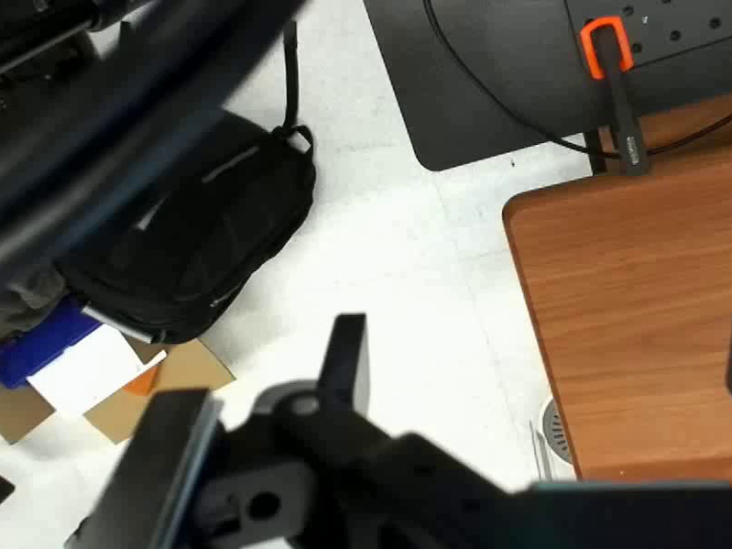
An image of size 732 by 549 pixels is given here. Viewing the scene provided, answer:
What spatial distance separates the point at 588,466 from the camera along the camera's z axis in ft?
2.16

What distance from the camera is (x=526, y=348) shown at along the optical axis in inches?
64.29

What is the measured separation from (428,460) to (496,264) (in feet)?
4.94

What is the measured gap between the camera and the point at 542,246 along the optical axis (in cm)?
58.1

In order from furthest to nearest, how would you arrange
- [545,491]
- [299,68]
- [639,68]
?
[299,68] → [639,68] → [545,491]

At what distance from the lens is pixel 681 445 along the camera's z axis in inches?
24.35

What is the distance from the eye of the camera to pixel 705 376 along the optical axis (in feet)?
1.91

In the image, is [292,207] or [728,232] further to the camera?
[292,207]

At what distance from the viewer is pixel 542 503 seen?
3.36 inches

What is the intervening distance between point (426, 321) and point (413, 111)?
1121 millimetres

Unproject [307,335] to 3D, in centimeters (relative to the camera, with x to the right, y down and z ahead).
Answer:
(-15.1, 16.2, 181.2)

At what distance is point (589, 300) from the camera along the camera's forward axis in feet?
1.93

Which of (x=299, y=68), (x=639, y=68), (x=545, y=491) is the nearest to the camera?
(x=545, y=491)

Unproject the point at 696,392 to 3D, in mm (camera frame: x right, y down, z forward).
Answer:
(303, 109, 591)

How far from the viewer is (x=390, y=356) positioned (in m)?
1.75

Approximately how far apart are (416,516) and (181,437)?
4.2 centimetres

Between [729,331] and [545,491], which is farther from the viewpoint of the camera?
[729,331]

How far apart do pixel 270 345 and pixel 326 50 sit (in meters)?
0.80

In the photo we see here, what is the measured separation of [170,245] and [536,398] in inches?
37.56

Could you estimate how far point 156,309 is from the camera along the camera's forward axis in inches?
59.81

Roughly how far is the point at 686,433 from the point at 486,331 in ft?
3.37

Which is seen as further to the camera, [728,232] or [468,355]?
[468,355]

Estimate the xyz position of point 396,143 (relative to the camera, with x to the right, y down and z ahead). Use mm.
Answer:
(70, -298, 1518)
